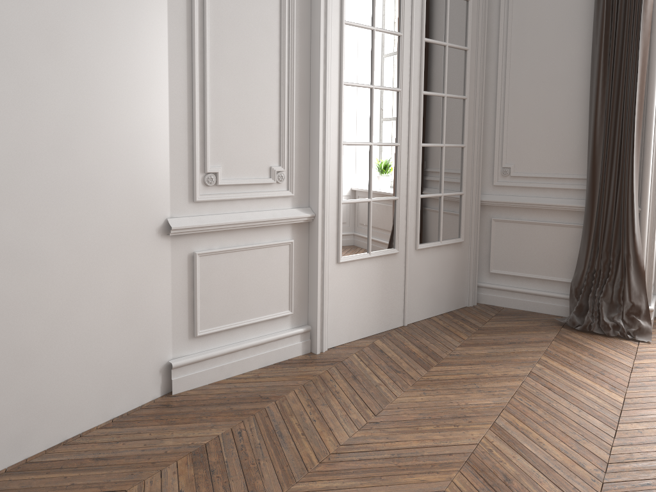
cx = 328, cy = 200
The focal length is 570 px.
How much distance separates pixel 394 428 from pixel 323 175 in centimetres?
135

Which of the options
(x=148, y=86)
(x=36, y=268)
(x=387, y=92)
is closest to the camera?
(x=36, y=268)

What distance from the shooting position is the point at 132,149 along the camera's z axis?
238 cm

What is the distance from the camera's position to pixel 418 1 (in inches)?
139

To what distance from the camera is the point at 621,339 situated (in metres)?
3.46

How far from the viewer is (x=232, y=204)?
280cm

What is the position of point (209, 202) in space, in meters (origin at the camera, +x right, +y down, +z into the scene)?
(-0.57, 0.01, 2.71)

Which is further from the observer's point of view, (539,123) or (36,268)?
(539,123)

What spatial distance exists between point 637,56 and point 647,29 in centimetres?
16

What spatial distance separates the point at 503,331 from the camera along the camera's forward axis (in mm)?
3590

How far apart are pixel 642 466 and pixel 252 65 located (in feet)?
7.75

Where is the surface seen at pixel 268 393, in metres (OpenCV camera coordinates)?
(-0.28, 0.90, 2.64)

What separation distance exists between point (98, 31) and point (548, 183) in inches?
120

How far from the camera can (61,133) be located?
211cm

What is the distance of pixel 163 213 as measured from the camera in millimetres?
2544

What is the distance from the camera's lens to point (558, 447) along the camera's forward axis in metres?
2.19

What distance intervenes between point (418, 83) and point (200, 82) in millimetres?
1524

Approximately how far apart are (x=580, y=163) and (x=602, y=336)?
3.73 feet

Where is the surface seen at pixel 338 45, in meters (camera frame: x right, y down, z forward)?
(0.06, -0.85, 3.12)

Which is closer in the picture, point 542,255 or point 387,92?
point 387,92

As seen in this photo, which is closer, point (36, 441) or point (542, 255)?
point (36, 441)

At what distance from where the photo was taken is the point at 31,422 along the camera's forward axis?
2.08 metres

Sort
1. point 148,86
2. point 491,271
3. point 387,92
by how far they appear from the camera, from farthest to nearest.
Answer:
point 491,271, point 387,92, point 148,86
